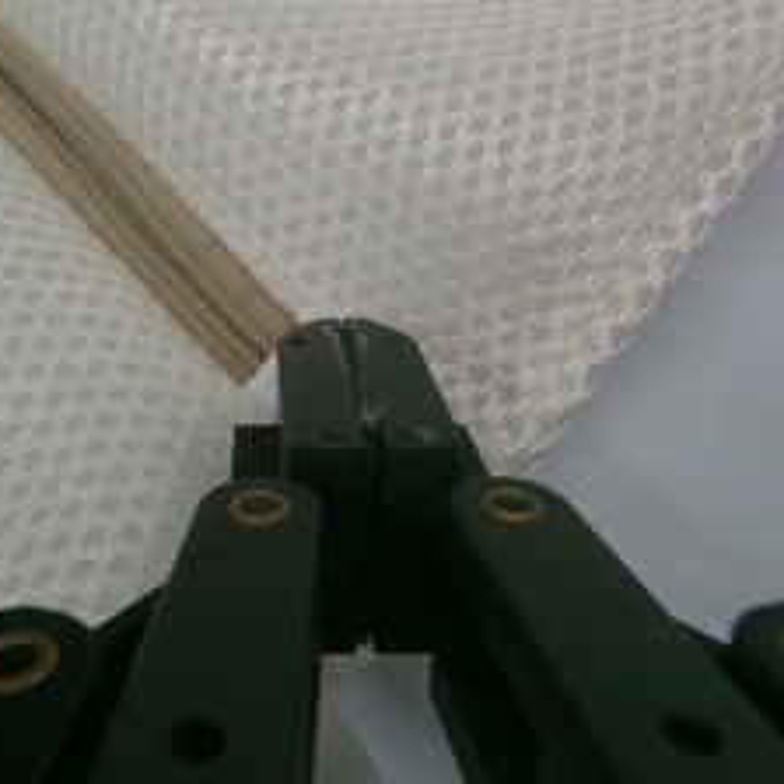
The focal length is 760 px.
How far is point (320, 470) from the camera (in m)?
0.075
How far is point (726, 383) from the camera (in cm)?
11.1
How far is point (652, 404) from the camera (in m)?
0.112
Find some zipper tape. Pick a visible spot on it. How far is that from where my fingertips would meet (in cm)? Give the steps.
Where the fingertips would meet: pixel (356, 407), depth ~ 11.2 cm
Zipper tape: pixel (85, 162), depth ~ 12.8 cm
Forward = object depth - fingertip depth = 12.8 - 11.2 = 1.6 cm
Right of the fingertips ~ -4.4 cm
Down from the fingertips ~ -4.0 cm
Distance = sqrt(forward**2 + right**2 + down**2) = sqrt(1.6**2 + (-4.4)**2 + (-4.0)**2) = 6.2 cm
